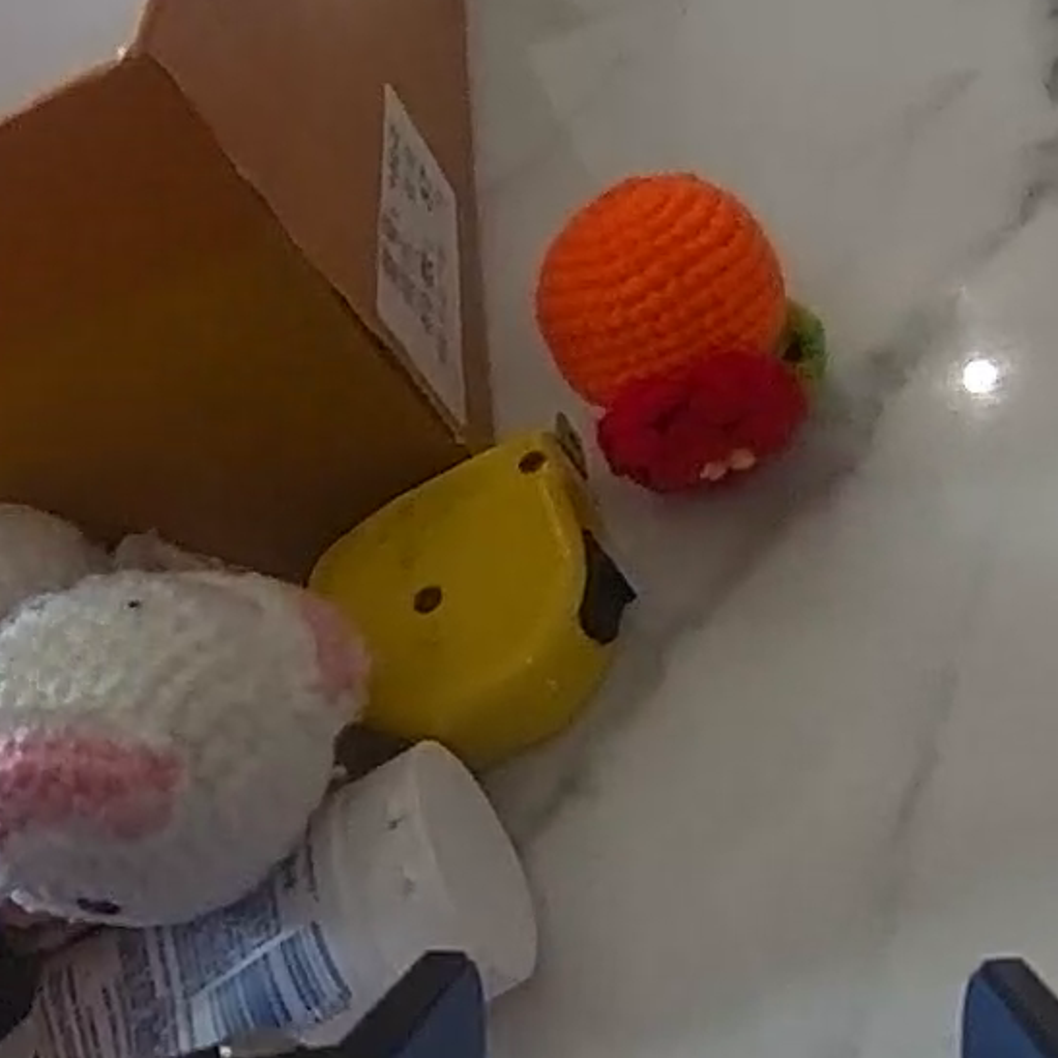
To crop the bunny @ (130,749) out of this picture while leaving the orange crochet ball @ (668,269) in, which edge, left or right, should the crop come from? left
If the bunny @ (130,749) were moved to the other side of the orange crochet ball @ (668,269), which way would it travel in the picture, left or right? right
